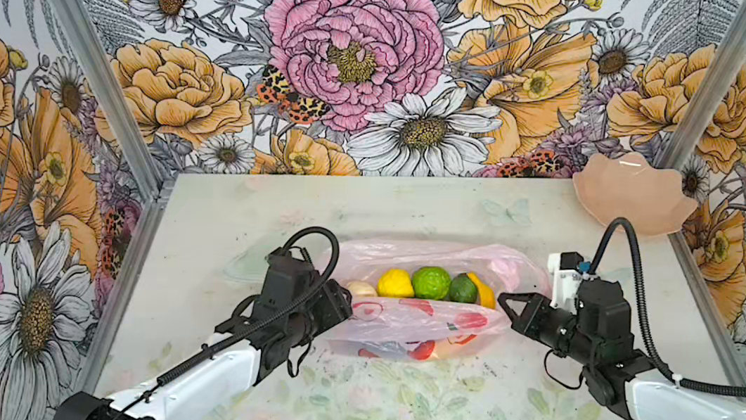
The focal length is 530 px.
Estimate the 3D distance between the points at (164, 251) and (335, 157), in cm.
42.2
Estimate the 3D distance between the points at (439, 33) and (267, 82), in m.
0.353
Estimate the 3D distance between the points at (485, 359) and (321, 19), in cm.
68.4
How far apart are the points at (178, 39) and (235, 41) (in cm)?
10.8
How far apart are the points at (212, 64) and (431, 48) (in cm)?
42.6
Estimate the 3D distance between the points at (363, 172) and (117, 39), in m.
0.565
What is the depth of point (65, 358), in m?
0.943
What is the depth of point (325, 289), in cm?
80.6
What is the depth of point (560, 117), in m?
1.148
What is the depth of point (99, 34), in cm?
99.1
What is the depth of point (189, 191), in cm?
123.6
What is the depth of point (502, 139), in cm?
119.1
